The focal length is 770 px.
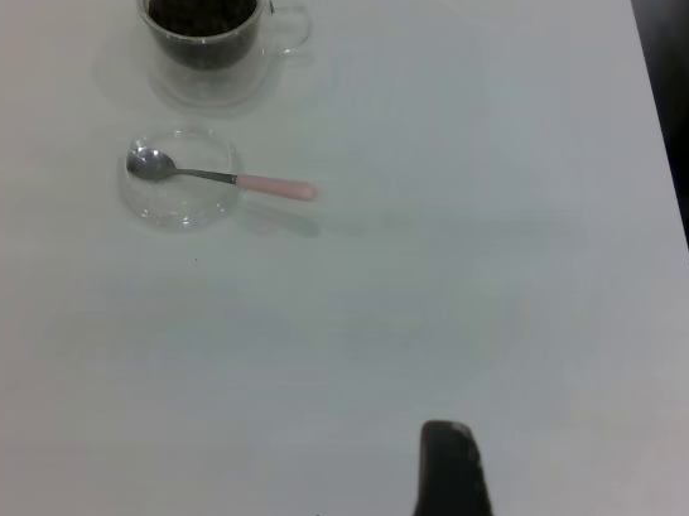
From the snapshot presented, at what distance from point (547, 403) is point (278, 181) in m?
0.23

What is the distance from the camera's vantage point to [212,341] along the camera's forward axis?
488 mm

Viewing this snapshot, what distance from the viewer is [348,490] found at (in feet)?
1.47

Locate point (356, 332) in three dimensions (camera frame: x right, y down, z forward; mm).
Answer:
(8, 48, 497)

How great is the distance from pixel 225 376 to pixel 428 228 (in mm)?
174

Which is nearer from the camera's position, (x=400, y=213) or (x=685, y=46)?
(x=400, y=213)

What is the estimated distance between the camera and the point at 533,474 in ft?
1.51

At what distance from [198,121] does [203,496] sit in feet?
0.90

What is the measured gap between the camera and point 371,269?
520 mm

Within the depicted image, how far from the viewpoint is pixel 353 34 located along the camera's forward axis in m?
0.62

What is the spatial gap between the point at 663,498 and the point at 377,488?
0.17m

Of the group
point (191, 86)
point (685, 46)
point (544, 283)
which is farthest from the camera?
point (685, 46)

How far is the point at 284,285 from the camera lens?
51.0cm

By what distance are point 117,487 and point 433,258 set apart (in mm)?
248

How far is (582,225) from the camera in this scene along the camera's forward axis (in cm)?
54.7

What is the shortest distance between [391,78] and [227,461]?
1.044 feet

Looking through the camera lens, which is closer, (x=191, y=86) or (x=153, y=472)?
(x=153, y=472)

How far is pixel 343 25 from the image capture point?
62.7 centimetres

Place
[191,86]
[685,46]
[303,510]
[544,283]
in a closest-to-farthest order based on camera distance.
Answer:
[303,510] → [544,283] → [191,86] → [685,46]

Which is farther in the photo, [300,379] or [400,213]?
[400,213]

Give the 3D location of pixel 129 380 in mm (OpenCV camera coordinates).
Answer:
(-133, 76, 472)

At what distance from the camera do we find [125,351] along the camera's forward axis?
48.1 centimetres

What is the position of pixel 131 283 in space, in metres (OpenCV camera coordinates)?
(-0.140, 0.017, 0.504)
